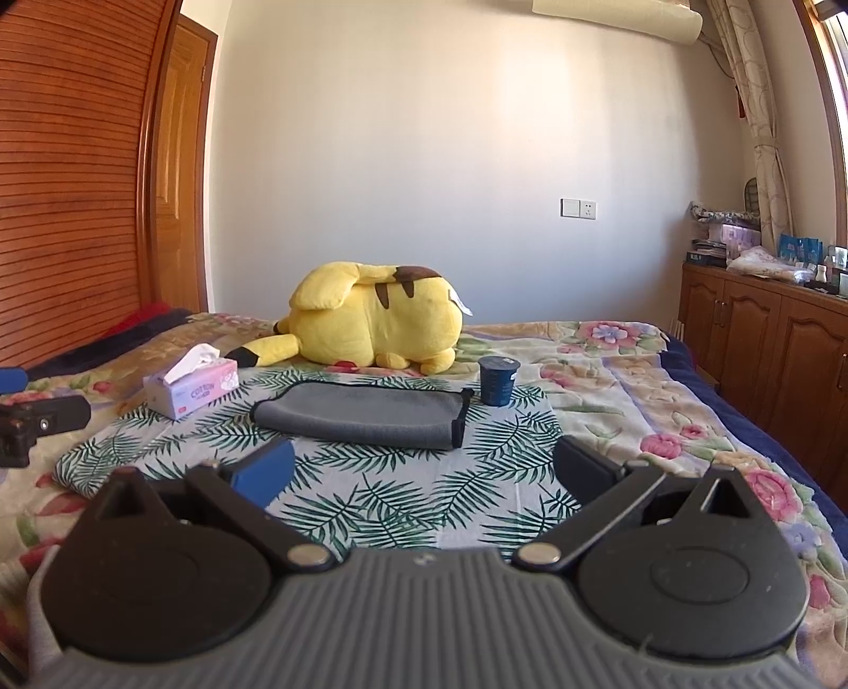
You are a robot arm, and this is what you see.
Operator: If the robot picked up the grey towel at pixel (363, 415) and set it down at the yellow plush toy at pixel (390, 317), would the object move farther from the camera or closer to the camera? Return JSON.
Robot: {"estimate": "farther"}
Operator: Taking the grey towel at pixel (363, 415) as the fixed target, in which direction, right or left, must the leaf-print cloth at pixel (493, 491) travel within the frame? Return JSON.
Robot: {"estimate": "left"}
Operator: How must the yellow plush toy at pixel (390, 317) translate in the camera frame (left/right, up/down, forward/back) to arrive where the leaf-print cloth at pixel (493, 491) is? In meters, please. Count right and up and forward as positive. Return JSON.
Robot: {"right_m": 0.146, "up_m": -0.216, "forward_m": -0.408}
Operator: With the pink tissue box at pixel (207, 383) as reference, answer right or left: where is the dark blue cup at pixel (496, 369) in the image? Return JSON.
Robot: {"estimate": "right"}
Operator: From the dark blue cup at pixel (496, 369), which vertical direction in the image leads to the leaf-print cloth at pixel (493, 491)? Say up or down. Return JSON.
Robot: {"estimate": "down"}
Operator: Should the pink tissue box at pixel (207, 383) go down or up in the frame in order to reach the leaf-print cloth at pixel (493, 491)? Return JSON.
Robot: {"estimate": "down"}
Operator: Considering the gripper fingers open to 0.1 m, is the dark blue cup at pixel (496, 369) narrow enough to fit between them? Return JSON.
Robot: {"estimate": true}
